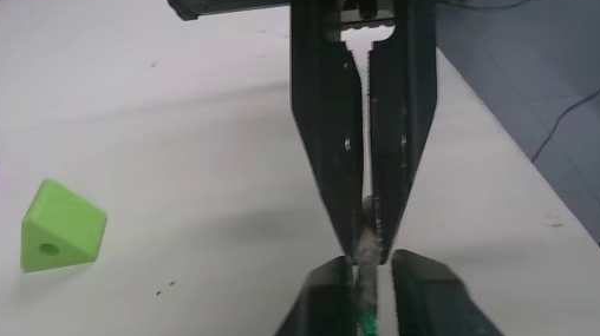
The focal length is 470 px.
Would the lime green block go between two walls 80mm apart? Yep.
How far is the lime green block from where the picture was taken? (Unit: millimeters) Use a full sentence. From the look of it, the lime green block is 195mm from the camera.
